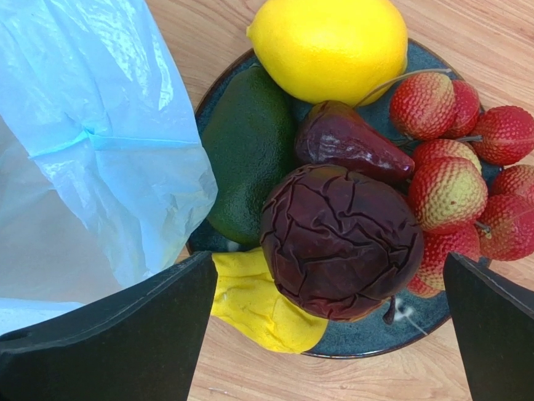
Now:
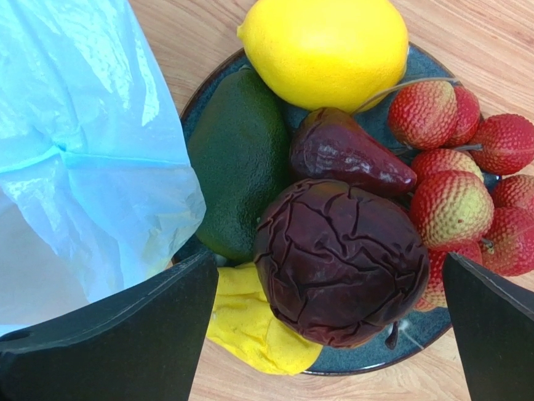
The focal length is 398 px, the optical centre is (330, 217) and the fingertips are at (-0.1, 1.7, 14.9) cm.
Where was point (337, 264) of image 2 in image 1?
[334, 239]
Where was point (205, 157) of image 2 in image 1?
[217, 147]
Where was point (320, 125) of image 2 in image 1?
[322, 116]
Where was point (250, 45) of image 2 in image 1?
[258, 43]
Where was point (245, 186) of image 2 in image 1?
[253, 173]
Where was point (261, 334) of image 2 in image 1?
[267, 312]
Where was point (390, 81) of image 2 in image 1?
[390, 74]
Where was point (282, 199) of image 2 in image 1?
[285, 181]
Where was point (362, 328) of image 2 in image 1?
[358, 301]
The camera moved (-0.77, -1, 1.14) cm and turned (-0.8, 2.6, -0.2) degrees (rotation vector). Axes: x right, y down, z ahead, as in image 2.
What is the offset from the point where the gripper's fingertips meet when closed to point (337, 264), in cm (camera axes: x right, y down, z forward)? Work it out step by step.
In image 1: (334, 239)
Lens distortion: small
With the camera's turn undone = (334, 239) rotated by (0.8, -2.6, 0.2) degrees = (316, 233)
Parallax in y = 233 - 264 = -31 px
Pixels from centre = 233 - 217 = 16 px
Depth = (focal length * move down - pixels from centre * move ahead) / parallax = (398 * (-1) - 16 * 1.14) / (-31) = (-398 - 18.24) / (-31) = -416.24 / (-31) = 13.4 cm
Right of the camera = (x - centre x) * depth / focal length = (337 - 330) * 13.4 / 398 = 0.2 cm
Down from the camera = (y - centre y) * depth / focal length = (264 - 217) * 13.4 / 398 = 1.6 cm
From the fingertips = (right, down, depth) - fingertips = (0.2, 1.6, 13.4) - (-0.1, 1.7, 14.9) = (0.3, -0.1, -1.5) cm
Between the fingers? maybe
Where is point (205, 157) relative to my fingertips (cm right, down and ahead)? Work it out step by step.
In image 1: (217, 147)
Lens distortion: small
With the camera's turn undone = (217, 147) rotated by (0.8, -2.6, 0.2) degrees = (197, 140)
Parallax in y = 140 - 157 = -17 px
Pixels from centre = 140 - 217 = -77 px
Depth = (focal length * move down - pixels from centre * move ahead) / parallax = (398 * (-1) - (-77) * 1.14) / (-17) = (-398 - (-87.78)) / (-17) = -310.22 / (-17) = 18.2 cm
Right of the camera = (x - centre x) * depth / focal length = (205 - 330) * 18.2 / 398 = -5.7 cm
Down from the camera = (y - centre y) * depth / focal length = (157 - 217) * 18.2 / 398 = -2.7 cm
From the fingertips = (right, down, depth) - fingertips = (-5.7, -2.7, 18.2) - (-0.1, 1.7, 14.9) = (-5.6, -4.4, 3.3) cm
Between the fingers? no
